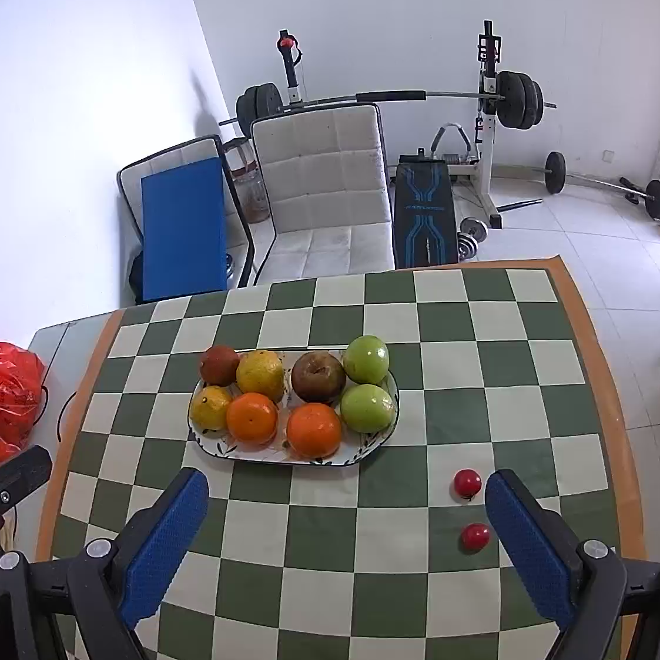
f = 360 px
Which way, left or right, should the patterned oval plate seen at <215, 442> be dragged across the image to reach the checkered cloth seen at <326, 602>? right
Is the green fruit seen at <365, 360> narrow enough for the jaws at an opening of 1 in? True or false? false
The patterned oval plate seen at <215, 442> is fixed in place; which horizontal direction should the green fruit seen at <365, 360> be shifted to reach it? left
To be placed on the green fruit seen at <365, 360>, does the checkered cloth seen at <326, 602> have to go down or up in the frame? up
